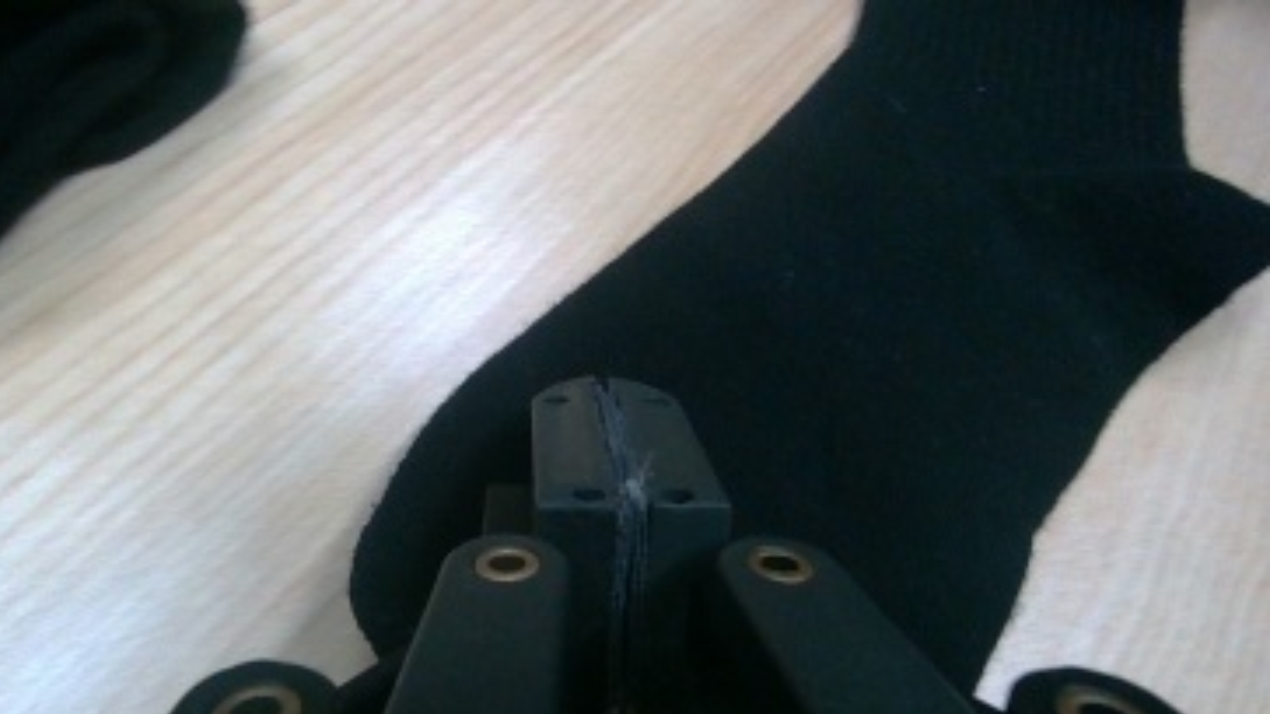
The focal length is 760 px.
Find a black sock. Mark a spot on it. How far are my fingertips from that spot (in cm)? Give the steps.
Where the fingertips would meet: pixel (593, 471), depth ~ 11.4 cm
Black sock: pixel (900, 306), depth ~ 12.5 cm
Forward = object depth - fingertip depth = 12.5 - 11.4 = 1.1 cm
Right of the fingertips ~ 5.2 cm
Down from the fingertips ~ -2.6 cm
Distance = sqrt(forward**2 + right**2 + down**2) = sqrt(1.1**2 + 5.2**2 + (-2.6)**2) = 5.9 cm
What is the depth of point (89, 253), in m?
0.12
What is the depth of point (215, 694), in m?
0.06
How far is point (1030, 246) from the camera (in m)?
0.14
